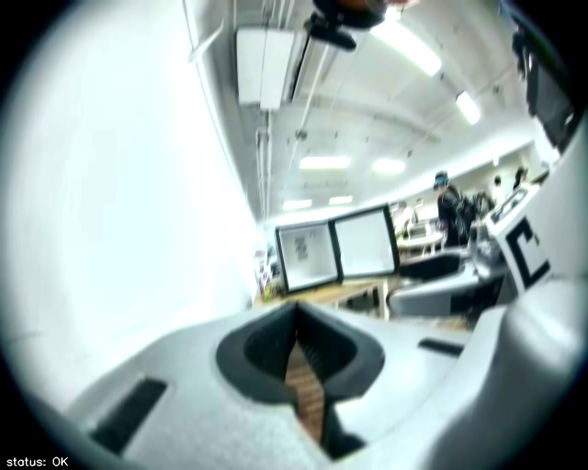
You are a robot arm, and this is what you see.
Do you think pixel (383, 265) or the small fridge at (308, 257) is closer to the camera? Pixel (383, 265), it seems.
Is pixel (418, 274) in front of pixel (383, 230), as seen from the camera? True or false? true
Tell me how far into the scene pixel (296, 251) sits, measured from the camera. I'd estimate 1.203 m.
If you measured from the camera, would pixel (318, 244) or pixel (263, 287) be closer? I'd say pixel (263, 287).
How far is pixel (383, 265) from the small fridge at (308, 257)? Best guess: 0.617 m.
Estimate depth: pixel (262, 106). It's about 1.430 m away.
